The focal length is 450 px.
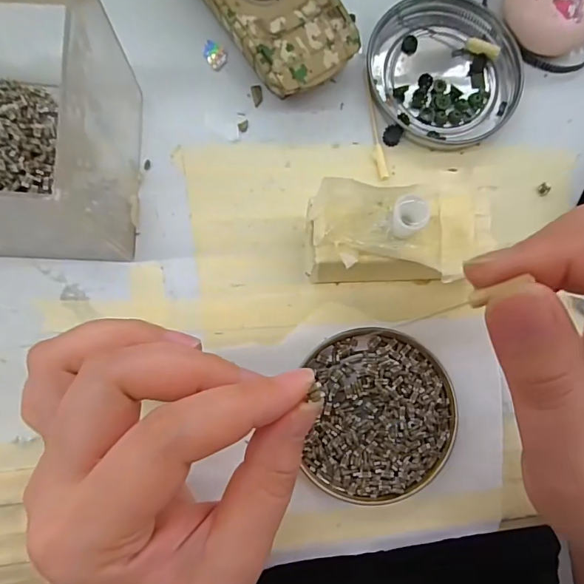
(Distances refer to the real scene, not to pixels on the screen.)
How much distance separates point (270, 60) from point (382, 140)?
0.063 metres

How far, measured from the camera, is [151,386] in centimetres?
13.4

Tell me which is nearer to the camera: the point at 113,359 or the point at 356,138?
the point at 113,359

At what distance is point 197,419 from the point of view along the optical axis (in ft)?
0.393

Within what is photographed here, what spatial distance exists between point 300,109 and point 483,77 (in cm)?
9.9

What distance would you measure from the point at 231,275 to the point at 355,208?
68 mm

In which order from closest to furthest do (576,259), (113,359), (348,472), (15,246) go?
(576,259) → (113,359) → (348,472) → (15,246)

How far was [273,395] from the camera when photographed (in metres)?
0.129

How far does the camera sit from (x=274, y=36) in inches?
9.05

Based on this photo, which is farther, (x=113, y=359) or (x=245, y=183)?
(x=245, y=183)

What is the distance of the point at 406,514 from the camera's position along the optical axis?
19.8cm

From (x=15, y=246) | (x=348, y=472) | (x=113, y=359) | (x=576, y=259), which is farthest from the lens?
(x=15, y=246)

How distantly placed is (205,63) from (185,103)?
0.078ft

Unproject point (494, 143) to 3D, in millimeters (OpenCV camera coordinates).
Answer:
(108, -76, 241)

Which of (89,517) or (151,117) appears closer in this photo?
(89,517)

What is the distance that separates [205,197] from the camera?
23.7 cm

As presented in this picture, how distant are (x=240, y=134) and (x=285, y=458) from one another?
17.0cm

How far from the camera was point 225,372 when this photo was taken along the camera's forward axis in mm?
141

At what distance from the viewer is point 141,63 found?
256 millimetres

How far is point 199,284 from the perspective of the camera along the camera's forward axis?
0.226m

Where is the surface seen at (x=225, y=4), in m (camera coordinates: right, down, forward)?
(-0.027, -0.126, 0.233)

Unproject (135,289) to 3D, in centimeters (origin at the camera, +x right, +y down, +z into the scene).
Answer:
(-7.1, 0.1, 22.6)

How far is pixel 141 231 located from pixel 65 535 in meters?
0.147
